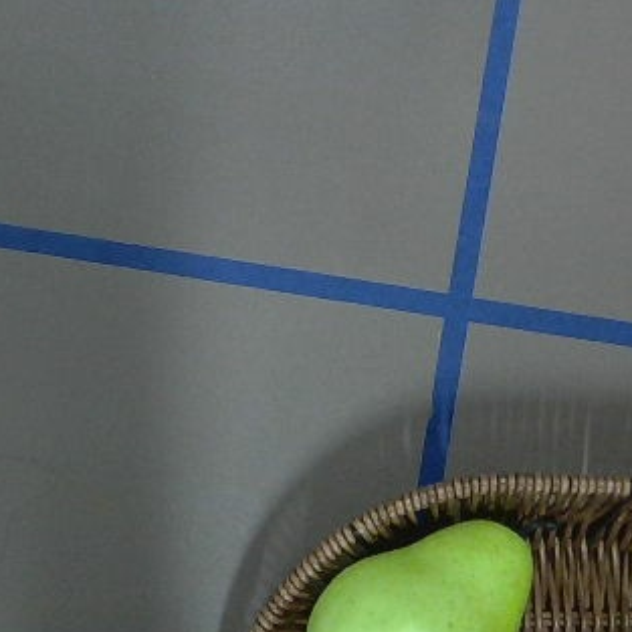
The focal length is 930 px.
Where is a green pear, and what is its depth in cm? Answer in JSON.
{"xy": [433, 606], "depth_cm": 32.5}
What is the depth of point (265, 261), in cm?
38.6
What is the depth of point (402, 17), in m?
0.385
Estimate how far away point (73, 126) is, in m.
0.387
